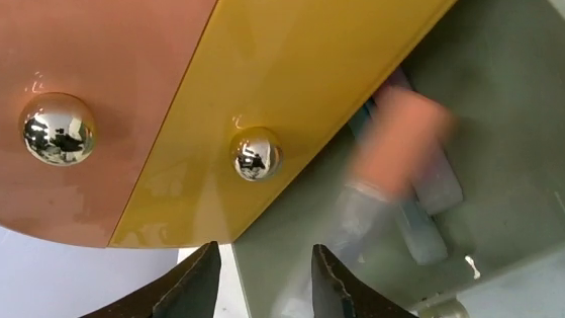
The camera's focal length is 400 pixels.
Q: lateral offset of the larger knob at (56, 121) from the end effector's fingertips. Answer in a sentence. It's 63 millimetres left.
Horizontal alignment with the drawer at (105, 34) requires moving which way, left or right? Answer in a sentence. For the drawer at (105, 34), it's left.
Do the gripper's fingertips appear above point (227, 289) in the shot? Yes.
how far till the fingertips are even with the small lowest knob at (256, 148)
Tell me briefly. Roughly 40 millimetres ahead of the tips.
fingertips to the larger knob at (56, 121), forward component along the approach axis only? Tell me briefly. Roughly 15 millimetres ahead of the tips.
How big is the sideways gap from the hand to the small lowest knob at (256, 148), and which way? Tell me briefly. 5 millimetres left, approximately.
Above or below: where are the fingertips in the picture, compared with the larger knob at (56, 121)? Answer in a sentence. In the picture, the fingertips are below the larger knob at (56, 121).
